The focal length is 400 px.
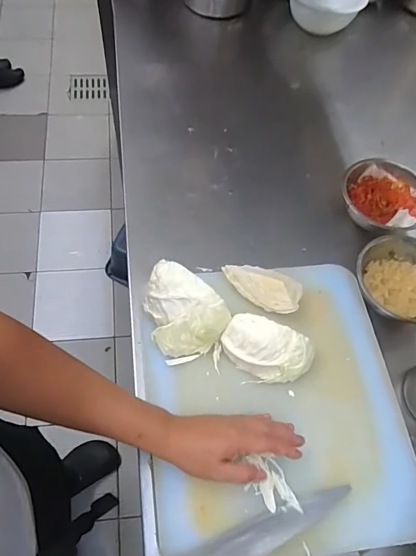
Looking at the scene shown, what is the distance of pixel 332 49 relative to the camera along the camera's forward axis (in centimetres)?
112.3

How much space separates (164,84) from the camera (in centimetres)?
125.6

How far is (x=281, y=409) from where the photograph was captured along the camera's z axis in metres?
0.549

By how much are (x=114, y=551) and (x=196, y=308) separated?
1.014 metres

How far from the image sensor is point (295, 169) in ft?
2.606

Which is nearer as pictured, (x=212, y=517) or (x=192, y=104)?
(x=212, y=517)

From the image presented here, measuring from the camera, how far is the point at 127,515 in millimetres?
1198

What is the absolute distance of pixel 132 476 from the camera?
1.276 metres

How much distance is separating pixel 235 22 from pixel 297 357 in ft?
2.998

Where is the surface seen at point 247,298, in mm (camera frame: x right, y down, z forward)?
(60, 33, 617)

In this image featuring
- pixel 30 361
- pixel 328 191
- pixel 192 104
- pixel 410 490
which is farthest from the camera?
pixel 192 104

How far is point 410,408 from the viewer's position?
23.63 inches

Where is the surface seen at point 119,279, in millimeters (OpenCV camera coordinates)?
(-296, 8, 1336)

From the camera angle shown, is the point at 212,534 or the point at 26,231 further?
the point at 26,231

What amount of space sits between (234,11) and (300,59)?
202mm

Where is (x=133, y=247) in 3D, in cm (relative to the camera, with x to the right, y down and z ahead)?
(-13.3, -5.3, 71.7)

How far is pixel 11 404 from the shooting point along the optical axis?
390 millimetres

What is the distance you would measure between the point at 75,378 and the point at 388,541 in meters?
0.425

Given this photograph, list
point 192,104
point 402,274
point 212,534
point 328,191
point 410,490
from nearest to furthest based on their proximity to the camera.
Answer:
1. point 212,534
2. point 410,490
3. point 402,274
4. point 328,191
5. point 192,104

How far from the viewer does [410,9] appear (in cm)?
114.3

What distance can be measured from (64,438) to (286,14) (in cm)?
136.5

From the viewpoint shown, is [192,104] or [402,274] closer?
[402,274]

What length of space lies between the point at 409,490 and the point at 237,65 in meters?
1.054
